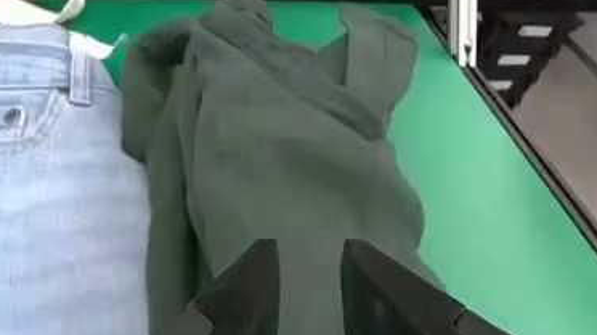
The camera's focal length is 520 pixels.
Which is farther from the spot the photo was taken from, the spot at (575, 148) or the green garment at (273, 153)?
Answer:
The more distant is the spot at (575, 148).
